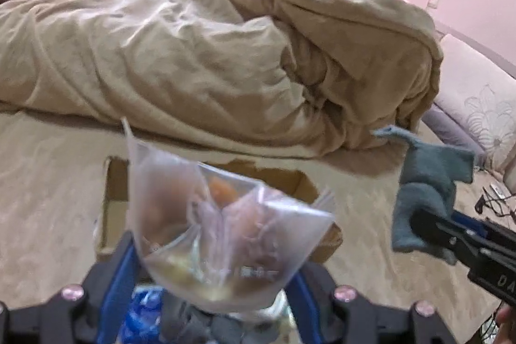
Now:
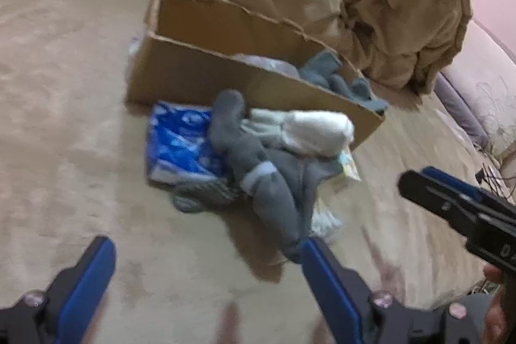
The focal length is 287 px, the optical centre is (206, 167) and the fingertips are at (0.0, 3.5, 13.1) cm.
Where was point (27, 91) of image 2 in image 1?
[18, 280]
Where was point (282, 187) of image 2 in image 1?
out of view
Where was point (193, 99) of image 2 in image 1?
[150, 276]
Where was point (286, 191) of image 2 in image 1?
out of view
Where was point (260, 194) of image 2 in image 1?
out of view
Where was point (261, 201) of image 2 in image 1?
out of view
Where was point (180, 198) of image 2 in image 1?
out of view
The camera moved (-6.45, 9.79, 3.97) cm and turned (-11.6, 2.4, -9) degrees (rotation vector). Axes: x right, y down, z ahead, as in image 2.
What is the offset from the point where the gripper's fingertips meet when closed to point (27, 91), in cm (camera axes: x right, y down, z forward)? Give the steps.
In image 1: (18, 280)
Lens distortion: too large to triangulate
Estimated depth ≈ 19.7 cm
Right of the camera ≈ -14.8 cm
Down from the camera ≈ -6.3 cm
From the fingertips = (right, down, depth) - fingertips = (-14.8, -6.3, 19.7) - (0.0, 3.5, 13.1) = (-14.8, -9.8, 6.6) cm
Between the fingers? no
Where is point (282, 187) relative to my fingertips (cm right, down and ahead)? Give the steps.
In image 1: out of view, so can't triangulate
Estimated depth ≈ 17.0 cm
Right of the camera = (x - centre x) * depth / focal length = (282 - 206) * 17.0 / 287 = 4.5 cm
Down from the camera = (y - centre y) * depth / focal length = (187 - 167) * 17.0 / 287 = 1.2 cm
From the fingertips = (right, down, depth) - fingertips = (4.5, 1.2, 17.0) - (0.0, 3.5, 13.1) = (4.5, -2.3, 3.9) cm
Between the fingers? no
